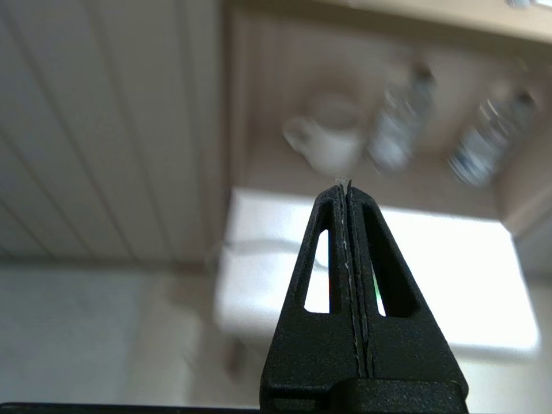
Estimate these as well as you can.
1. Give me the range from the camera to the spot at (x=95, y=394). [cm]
111.7
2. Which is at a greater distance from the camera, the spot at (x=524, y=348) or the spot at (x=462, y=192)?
spot at (x=462, y=192)
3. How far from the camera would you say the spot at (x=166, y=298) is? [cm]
125.2
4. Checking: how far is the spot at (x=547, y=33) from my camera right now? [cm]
34.0
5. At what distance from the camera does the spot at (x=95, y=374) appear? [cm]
115.8
